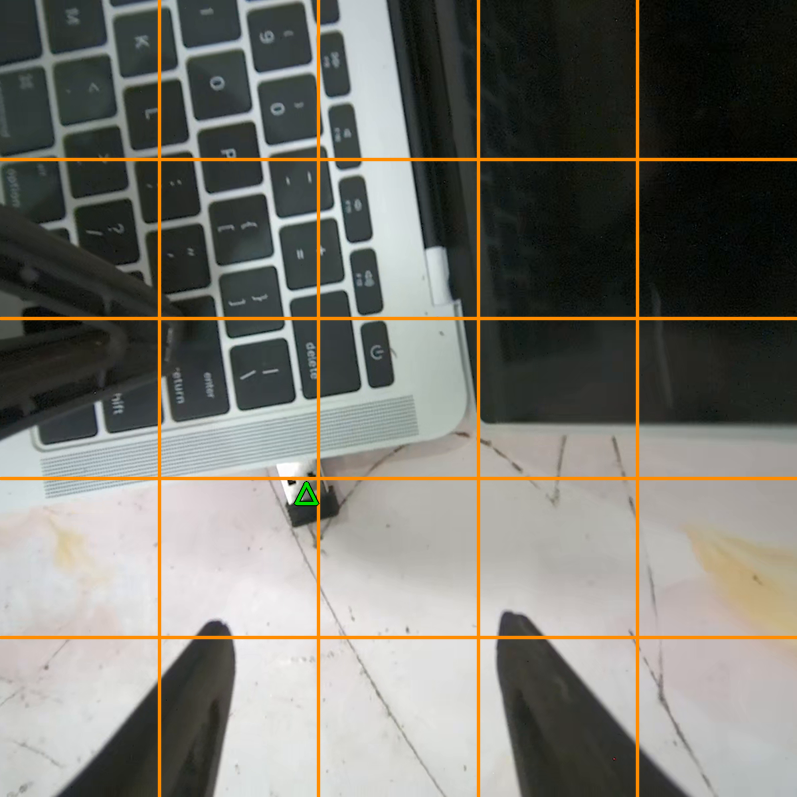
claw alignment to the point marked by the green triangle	0.017 meters to the left, 0.006 meters up
